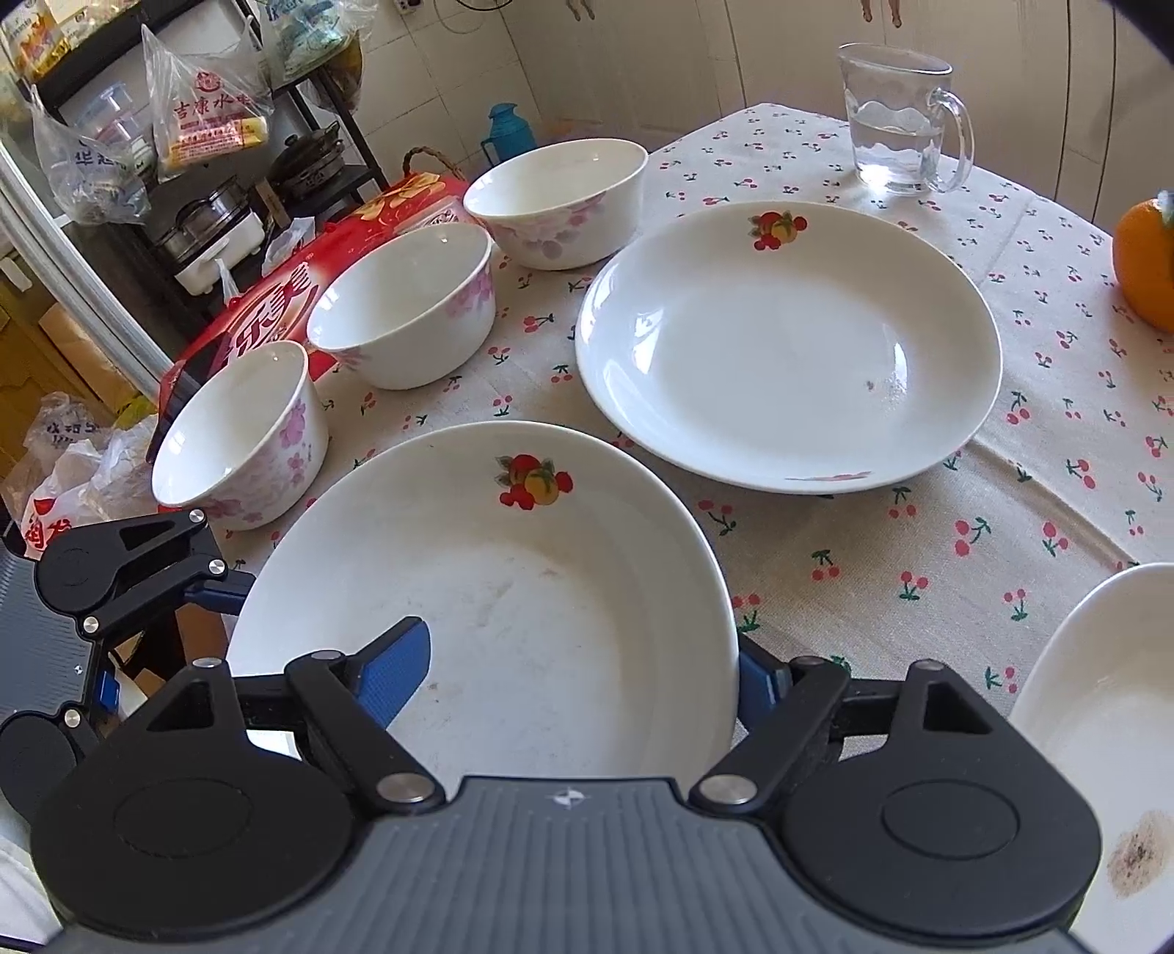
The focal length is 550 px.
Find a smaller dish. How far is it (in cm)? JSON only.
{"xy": [246, 465], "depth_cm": 21.3}
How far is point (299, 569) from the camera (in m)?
0.173
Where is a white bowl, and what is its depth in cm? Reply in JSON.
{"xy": [588, 216], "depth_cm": 26.1}
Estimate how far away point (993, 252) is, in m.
0.231
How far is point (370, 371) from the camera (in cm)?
26.1
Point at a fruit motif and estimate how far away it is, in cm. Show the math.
Position in the image: (532, 481)
Edge pixels: (531, 455), (537, 505)
Apparent size = sqrt((537 - 531)^2 + (505 - 455)^2) = 50 px
Physical size: about 1.6 cm
Distance from the camera = focal length * physical size / apparent size = 550 * 1.6 / 50 = 17.6 cm
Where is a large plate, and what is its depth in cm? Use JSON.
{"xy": [768, 346], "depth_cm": 23.7}
